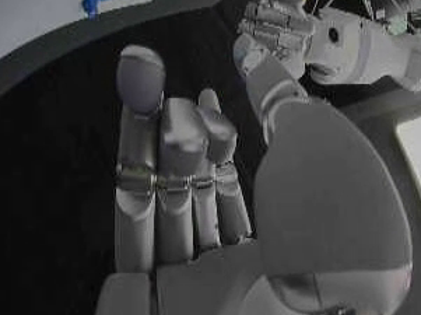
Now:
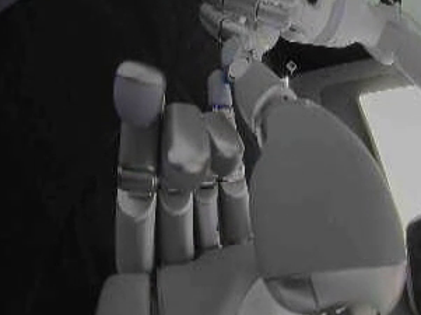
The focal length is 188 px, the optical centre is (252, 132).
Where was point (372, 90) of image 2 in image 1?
[407, 118]
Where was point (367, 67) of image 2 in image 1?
[400, 98]
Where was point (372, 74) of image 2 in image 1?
[406, 104]
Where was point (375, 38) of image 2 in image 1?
[402, 68]
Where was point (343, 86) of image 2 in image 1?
[378, 118]
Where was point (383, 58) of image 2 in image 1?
[413, 85]
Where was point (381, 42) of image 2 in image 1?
[408, 71]
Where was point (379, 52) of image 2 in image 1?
[408, 81]
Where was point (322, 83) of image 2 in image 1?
[357, 119]
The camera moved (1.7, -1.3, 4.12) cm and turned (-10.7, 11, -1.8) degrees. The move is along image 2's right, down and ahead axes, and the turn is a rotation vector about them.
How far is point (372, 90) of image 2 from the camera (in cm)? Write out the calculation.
Same point in image 1: (407, 118)
Lens distortion: too large to triangulate
Depth ≈ 190.2 cm
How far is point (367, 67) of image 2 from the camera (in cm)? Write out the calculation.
Same point in image 1: (400, 98)
Lens distortion: too large to triangulate
Depth ≈ 216.7 cm
